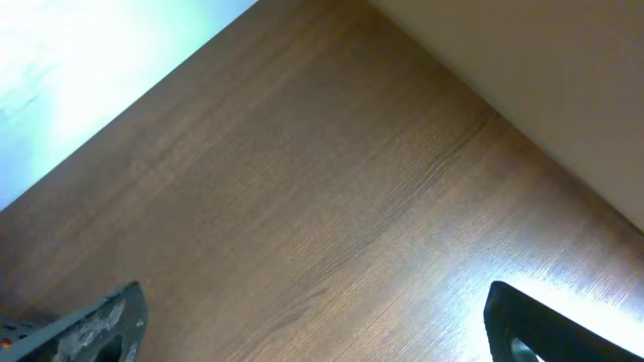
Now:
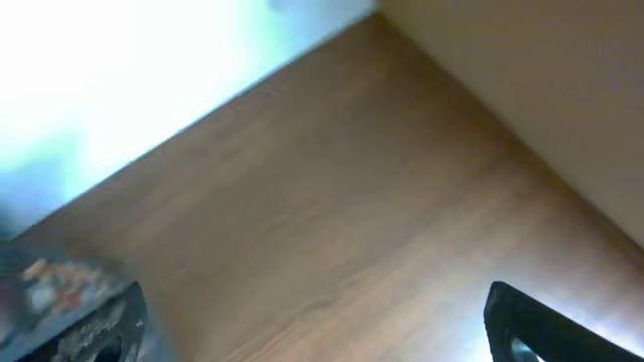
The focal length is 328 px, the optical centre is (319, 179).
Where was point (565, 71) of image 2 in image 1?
[543, 30]
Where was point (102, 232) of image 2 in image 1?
[16, 270]
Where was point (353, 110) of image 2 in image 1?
[302, 88]
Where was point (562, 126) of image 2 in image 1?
[539, 92]
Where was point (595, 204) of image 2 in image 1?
[572, 174]
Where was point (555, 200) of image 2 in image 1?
[531, 173]
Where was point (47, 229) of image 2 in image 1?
out of view
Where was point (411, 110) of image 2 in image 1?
[368, 82]
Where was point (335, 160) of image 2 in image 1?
[286, 151]
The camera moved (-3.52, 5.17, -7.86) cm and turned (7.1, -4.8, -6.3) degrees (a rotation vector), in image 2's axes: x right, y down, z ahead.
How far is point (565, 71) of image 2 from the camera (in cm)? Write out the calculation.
In image 1: (543, 30)
Lens distortion: small
Corrected for the turn = (543, 30) rotated by (-7.1, 4.8, 6.3) degrees = (588, 96)
Shift in y = 96 - 71 = 25 px
Pixels from centre = 96 - 179 = -83 px
Depth = (focal length · move down - pixels from centre · move ahead) / shift = (328 · 5.17 - (-83) · (-7.86)) / 25 = (1695.76 - 652.38) / 25 = 1043.38 / 25 = 41.7 cm
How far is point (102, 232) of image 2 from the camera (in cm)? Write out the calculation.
In image 1: (16, 270)
Lens distortion: small
Corrected for the turn = (16, 270) rotated by (-7.1, 4.8, 6.3) degrees = (44, 275)
Shift in x = 44 - 102 = -58 px
Pixels from centre = 44 - 319 = -275 px
Depth = (focal length · move right - pixels from centre · move ahead) / shift = (328 · (-3.52) - (-275) · (-7.86)) / (-58) = (-1154.56 - 2161.5) / (-58) = -3316.06 / (-58) = 57.2 cm
